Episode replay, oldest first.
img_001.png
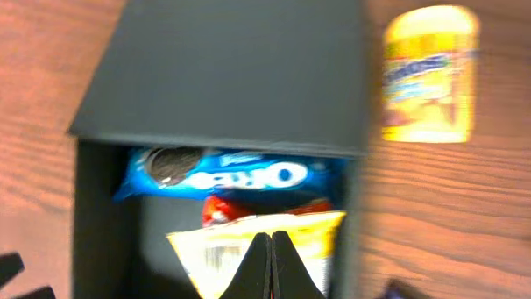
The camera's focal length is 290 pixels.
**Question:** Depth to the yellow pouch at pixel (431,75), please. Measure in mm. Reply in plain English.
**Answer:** The yellow pouch at pixel (431,75) sits about 190 mm away.

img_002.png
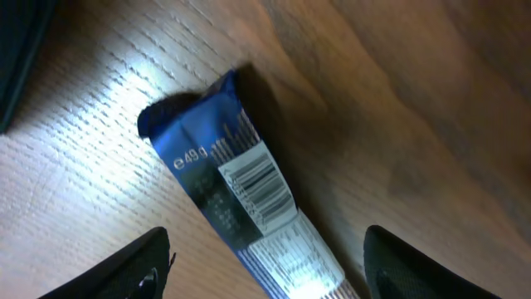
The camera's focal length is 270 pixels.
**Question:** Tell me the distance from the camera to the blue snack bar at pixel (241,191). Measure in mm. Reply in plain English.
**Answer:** Close to 89 mm.

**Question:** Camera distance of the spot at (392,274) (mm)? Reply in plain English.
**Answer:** Depth: 75 mm.

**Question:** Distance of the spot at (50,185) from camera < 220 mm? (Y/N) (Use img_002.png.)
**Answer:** Y

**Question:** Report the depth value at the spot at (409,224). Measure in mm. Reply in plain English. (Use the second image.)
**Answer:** Its depth is about 117 mm.

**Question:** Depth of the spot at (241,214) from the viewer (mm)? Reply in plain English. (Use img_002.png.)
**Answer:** Maybe 92 mm.

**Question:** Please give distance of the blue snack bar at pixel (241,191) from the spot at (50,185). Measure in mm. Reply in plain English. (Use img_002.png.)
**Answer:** Roughly 90 mm in a straight line.

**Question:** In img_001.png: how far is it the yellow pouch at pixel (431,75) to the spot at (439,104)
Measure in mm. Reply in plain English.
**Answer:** My estimate is 20 mm.

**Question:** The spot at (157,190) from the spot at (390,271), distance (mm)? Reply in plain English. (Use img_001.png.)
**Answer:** I'd say 211 mm.

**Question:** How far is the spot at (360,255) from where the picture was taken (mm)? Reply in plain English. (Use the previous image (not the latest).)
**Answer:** Approximately 251 mm.

